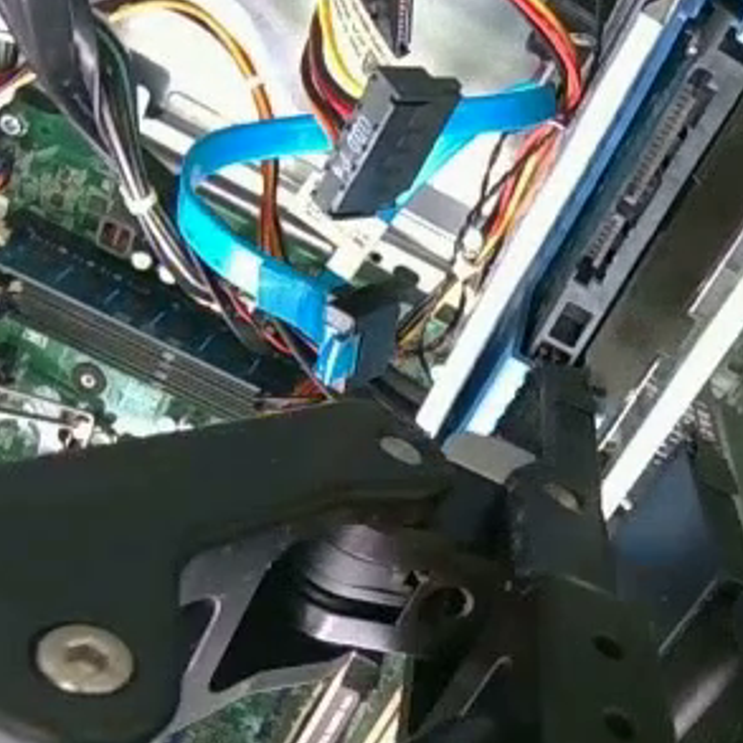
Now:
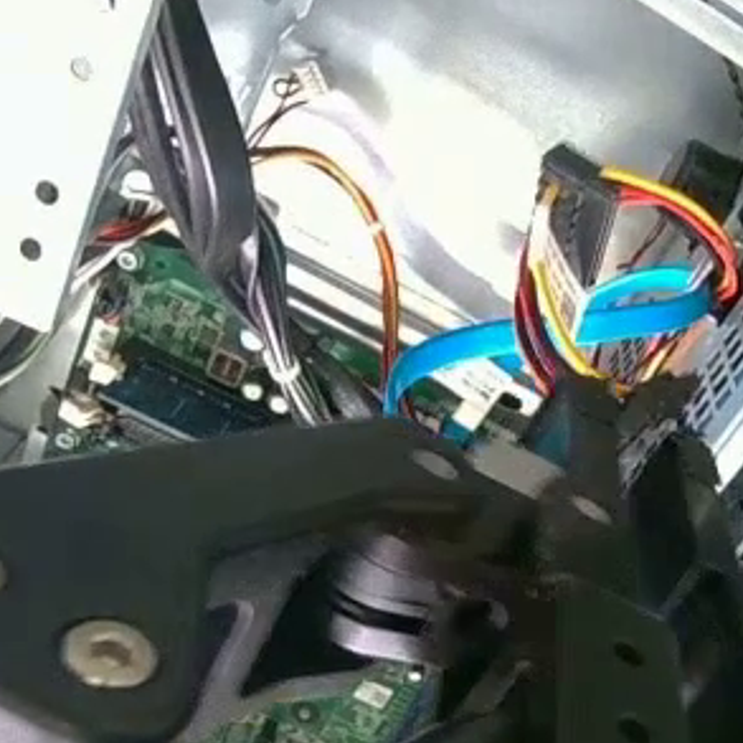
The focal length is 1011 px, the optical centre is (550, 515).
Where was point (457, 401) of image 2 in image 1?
[328, 247]
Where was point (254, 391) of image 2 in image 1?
[143, 260]
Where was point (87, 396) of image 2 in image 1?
out of view
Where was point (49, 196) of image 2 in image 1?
out of view
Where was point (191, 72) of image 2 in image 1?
out of view
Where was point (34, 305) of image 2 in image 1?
out of view
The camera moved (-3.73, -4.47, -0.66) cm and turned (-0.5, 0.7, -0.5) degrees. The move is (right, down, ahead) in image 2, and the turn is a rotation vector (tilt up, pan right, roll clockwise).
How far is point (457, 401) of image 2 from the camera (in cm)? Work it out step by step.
Match in image 1: (328, 247)
Lens distortion: small
Corrected for the turn = (328, 247) rotated by (0.5, -0.7, 0.5) degrees = (317, 235)
Parallax in y = 235 - 401 = -166 px
Pixels from centre = 235 - 515 = -280 px
Depth = (focal length × move down - pixels from centre × move ahead) / parallax = (1011 × (-4.47) - (-280) × (-0.66)) / (-166) = (-4519.17 - 184.8) / (-166) = -4703.97 / (-166) = 28.3 cm
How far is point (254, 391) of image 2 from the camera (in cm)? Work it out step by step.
Match in image 1: (143, 260)
Lens distortion: small
Corrected for the turn = (143, 260) rotated by (0.5, -0.7, 0.5) degrees = (130, 246)
Parallax in y = 246 - 391 = -145 px
Pixels from centre = 246 - 515 = -269 px
Depth = (focal length × move down - pixels from centre × move ahead) / parallax = (1011 × (-4.47) - (-269) × (-0.66)) / (-145) = (-4519.17 - 177.54) / (-145) = -4696.71 / (-145) = 32.4 cm
